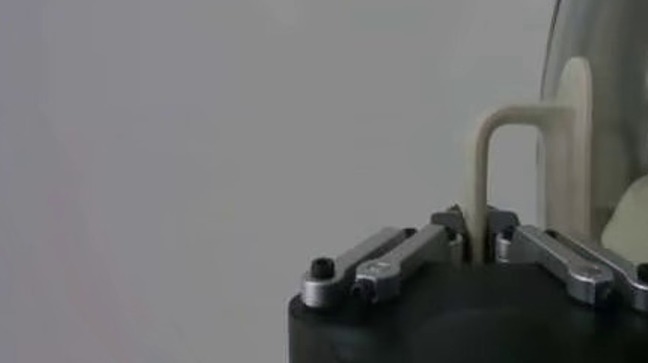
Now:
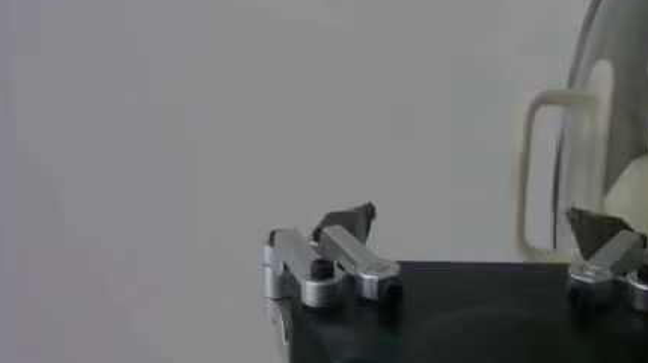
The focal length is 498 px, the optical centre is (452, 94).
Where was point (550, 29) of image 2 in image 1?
[523, 22]
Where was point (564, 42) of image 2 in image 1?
[539, 36]
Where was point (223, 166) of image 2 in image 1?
[168, 209]
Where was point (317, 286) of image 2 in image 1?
on the gripper
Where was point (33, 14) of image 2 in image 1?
out of view
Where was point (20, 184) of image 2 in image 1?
out of view
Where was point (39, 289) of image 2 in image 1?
out of view
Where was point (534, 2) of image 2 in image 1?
out of view
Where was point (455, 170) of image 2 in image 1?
[431, 188]
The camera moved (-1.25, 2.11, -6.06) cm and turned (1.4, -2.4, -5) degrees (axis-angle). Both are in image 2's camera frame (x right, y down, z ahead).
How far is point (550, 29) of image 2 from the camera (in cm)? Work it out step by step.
Match in image 1: (523, 22)
Lens distortion: small
Corrected for the turn = (523, 22) rotated by (-1.4, 2.4, 5) degrees = (550, 41)
Disparity in y = 41 − 29 = 12 px
Pixels from centre = 41 − 94 = -53 px
Depth = (focal length × move down − pixels from centre × move ahead) / disparity = (498 × 2.11 − (-53) × (-6.06)) / 12 = (1050.78 − 321.18) / 12 = 729.6 / 12 = 60.8 cm
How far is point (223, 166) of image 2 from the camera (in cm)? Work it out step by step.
Match in image 1: (168, 209)
Lens distortion: small
Corrected for the turn = (168, 209) rotated by (-1.4, 2.4, 5) degrees = (184, 195)
Disparity in x = 184 − 223 = -39 px
Pixels from centre = 184 − 452 = -268 px
Depth = (focal length × move right − pixels from centre × move ahead) / disparity = (498 × (-1.25) − (-268) × (-6.06)) / (-39) = (-622.5 − 1624.08) / (-39) = -2246.58 / (-39) = 57.6 cm
